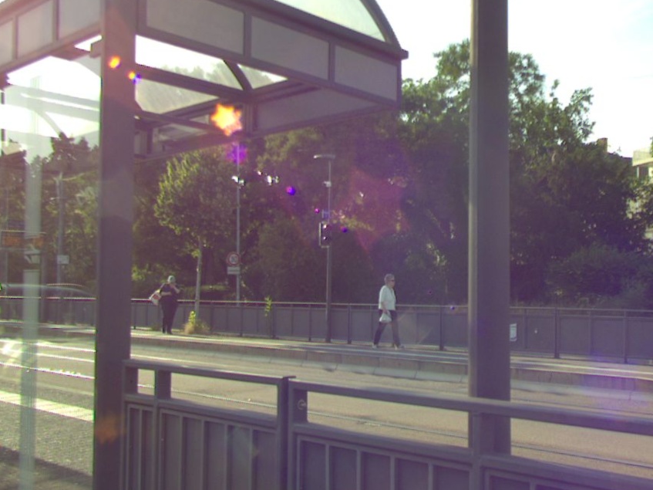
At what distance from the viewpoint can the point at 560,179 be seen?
105 ft

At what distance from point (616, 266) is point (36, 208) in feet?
82.6

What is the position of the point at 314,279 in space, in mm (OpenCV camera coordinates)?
(-471, 1418, 32110)

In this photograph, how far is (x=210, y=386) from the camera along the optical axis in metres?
12.7

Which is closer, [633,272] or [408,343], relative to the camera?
[408,343]

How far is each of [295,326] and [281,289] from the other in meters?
12.0

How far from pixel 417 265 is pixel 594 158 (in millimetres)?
9219

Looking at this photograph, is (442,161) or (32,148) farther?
(442,161)

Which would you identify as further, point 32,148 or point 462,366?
point 462,366

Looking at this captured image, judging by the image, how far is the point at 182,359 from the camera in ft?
58.5

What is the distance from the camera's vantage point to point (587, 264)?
2631 cm

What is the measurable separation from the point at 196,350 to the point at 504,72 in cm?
1702

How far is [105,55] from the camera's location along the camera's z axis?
3149 mm

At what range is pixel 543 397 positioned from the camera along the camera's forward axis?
11171mm

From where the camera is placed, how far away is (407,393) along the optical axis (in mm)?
11594

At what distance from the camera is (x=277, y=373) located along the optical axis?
14.9 meters

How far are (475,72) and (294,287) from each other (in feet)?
98.9

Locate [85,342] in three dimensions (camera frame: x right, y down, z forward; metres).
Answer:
(-6.69, 2.65, 22.16)

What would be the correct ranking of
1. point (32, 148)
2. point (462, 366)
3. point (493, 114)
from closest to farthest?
point (493, 114) → point (32, 148) → point (462, 366)

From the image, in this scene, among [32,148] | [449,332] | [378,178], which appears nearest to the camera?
[32,148]

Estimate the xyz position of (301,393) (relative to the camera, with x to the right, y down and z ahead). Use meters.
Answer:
(-0.36, 2.20, 11.69)

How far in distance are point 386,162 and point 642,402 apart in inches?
778

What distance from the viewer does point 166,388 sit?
12595mm
